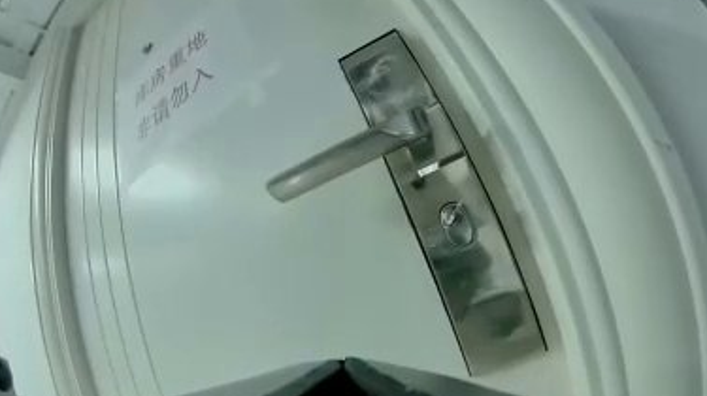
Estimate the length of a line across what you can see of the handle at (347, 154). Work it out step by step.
Actual span ≈ 13.0 cm
Endpoints: (268, 191), (426, 119)
Span in the image = sqrt((426 - 268)^2 + (191 - 119)^2) = 174 px
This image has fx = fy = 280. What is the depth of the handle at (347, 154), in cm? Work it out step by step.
Distance = focal length * actual span / span in the image = 280 * 13.0 / 174 = 20.9 cm
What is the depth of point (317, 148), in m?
0.284
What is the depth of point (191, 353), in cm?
33.4
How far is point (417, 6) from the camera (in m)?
0.224
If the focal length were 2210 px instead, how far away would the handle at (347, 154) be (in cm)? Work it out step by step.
Distance = focal length * actual span / span in the image = 2210 * 13.0 / 174 = 165.1 cm
